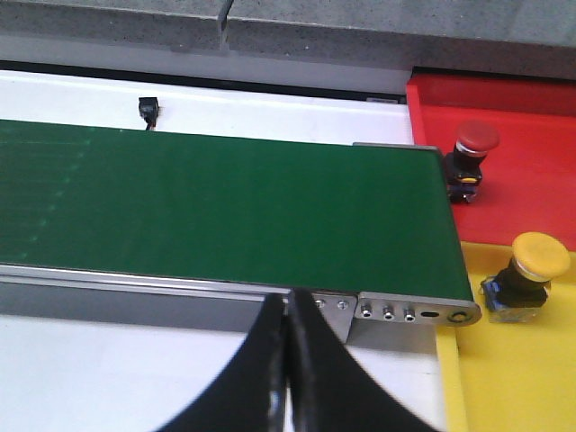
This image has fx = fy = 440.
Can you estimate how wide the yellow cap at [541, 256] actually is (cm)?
3.7 centimeters
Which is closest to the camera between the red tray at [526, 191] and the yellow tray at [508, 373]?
the yellow tray
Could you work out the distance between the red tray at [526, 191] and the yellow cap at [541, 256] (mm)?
171 millimeters
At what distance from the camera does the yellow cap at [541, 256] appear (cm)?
30.8 centimeters
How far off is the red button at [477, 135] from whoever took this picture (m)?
0.393 meters
